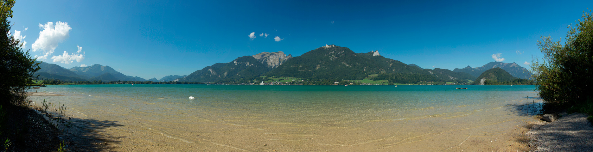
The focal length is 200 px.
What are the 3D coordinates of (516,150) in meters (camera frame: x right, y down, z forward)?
(7.88, 2.66, 7.10)

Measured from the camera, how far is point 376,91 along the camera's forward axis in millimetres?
65947

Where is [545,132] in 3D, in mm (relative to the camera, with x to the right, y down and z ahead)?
(11180, 2544, 8883)

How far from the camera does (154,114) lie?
15283 mm

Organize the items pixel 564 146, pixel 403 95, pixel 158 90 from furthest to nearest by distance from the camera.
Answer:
pixel 158 90
pixel 403 95
pixel 564 146

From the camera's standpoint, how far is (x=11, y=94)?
31.8ft

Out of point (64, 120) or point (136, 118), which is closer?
point (64, 120)

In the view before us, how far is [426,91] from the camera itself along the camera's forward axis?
68092 millimetres

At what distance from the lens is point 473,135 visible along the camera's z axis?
9647 millimetres

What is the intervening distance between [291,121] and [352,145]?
585cm

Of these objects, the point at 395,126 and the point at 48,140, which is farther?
the point at 395,126

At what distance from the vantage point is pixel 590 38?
11711mm

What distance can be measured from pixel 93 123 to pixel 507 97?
54119 millimetres

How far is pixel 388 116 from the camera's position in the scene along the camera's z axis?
1527 cm

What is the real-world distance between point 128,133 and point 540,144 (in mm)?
16719

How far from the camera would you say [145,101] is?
26.1 metres

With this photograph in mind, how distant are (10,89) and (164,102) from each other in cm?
1510

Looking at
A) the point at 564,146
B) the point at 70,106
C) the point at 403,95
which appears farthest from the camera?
the point at 403,95

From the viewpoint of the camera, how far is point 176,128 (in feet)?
35.0

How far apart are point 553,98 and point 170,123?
87.8 ft

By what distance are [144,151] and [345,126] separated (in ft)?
30.4

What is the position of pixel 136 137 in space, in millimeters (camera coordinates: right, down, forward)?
(-6767, 2592, 8738)
